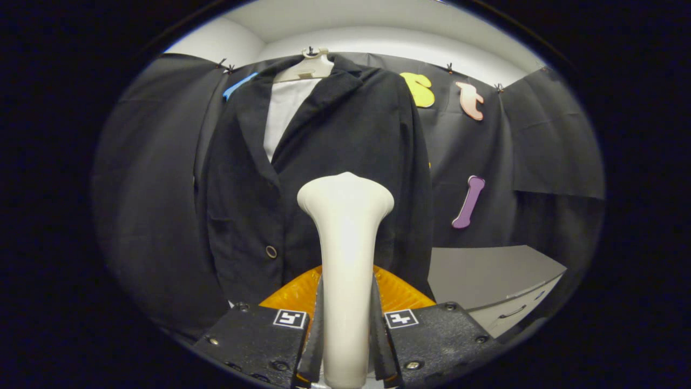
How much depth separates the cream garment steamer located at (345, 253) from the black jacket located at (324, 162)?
118 millimetres
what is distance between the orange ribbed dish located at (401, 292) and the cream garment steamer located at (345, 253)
48 millimetres
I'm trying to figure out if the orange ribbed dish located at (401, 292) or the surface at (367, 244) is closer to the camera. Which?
The orange ribbed dish located at (401, 292)
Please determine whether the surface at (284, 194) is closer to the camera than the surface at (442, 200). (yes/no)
Yes
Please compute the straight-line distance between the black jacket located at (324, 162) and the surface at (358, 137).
63 millimetres
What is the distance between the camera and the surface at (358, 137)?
232 millimetres
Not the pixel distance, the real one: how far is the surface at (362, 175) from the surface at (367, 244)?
131 millimetres
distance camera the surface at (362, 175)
230 millimetres
